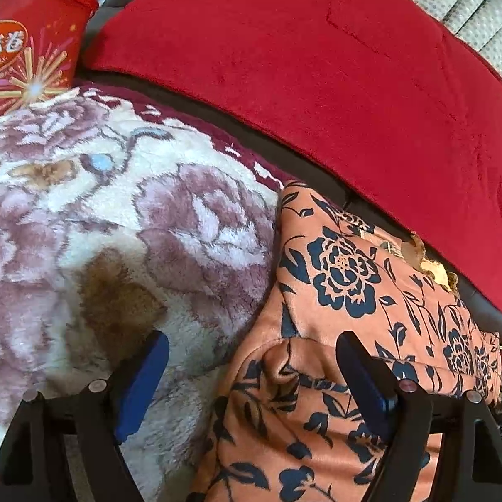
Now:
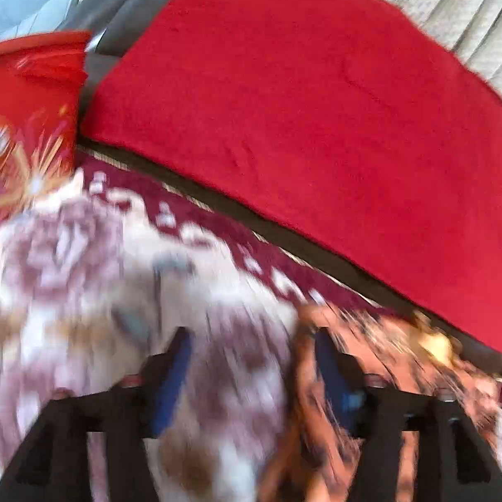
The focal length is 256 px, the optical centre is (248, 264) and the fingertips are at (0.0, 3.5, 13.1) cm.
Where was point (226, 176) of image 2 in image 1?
[213, 90]
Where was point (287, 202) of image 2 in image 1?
[273, 115]
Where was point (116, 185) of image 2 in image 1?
[109, 94]
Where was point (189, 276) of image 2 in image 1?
[166, 141]
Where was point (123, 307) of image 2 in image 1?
[93, 155]
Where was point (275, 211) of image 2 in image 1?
[261, 123]
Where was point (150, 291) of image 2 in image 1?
[124, 146]
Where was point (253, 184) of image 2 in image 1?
[240, 97]
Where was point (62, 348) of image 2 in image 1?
[22, 179]
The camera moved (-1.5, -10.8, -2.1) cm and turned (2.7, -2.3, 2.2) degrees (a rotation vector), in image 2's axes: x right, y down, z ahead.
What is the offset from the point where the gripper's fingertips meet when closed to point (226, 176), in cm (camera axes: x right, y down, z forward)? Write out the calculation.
In image 1: (213, 90)
Lens distortion: too large to triangulate
Depth by eye ≈ 32.8 cm
Right of the camera ≈ -3.0 cm
Down from the camera ≈ -11.9 cm
From the fingertips = (right, down, depth) - fingertips = (-3.0, -11.9, 32.8) - (0.0, 3.5, 13.1) = (-3.0, -15.4, 19.7) cm
If I closed now, would that point be between the fingertips? no
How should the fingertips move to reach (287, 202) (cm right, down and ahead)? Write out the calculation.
In image 1: (273, 115)
Lens distortion: too large to triangulate
Depth by eye ≈ 33.5 cm
Right of the camera ≈ 5.2 cm
Down from the camera ≈ -8.3 cm
From the fingertips = (right, down, depth) - fingertips = (5.2, -8.3, 33.5) - (0.0, 3.5, 13.1) = (5.2, -11.8, 20.4) cm
If I closed now, would that point be between the fingertips? no
